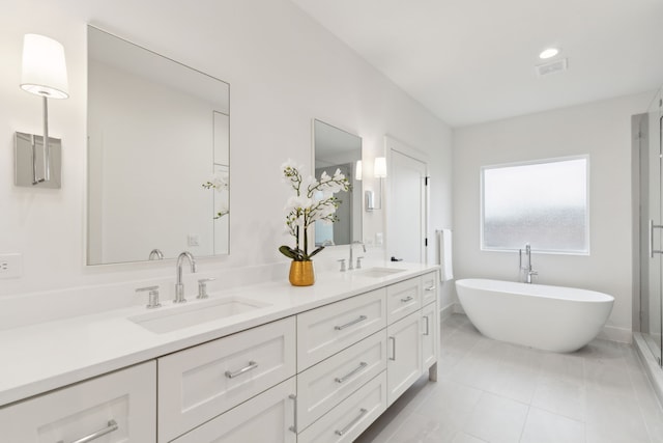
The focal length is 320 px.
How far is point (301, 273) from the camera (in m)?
1.721
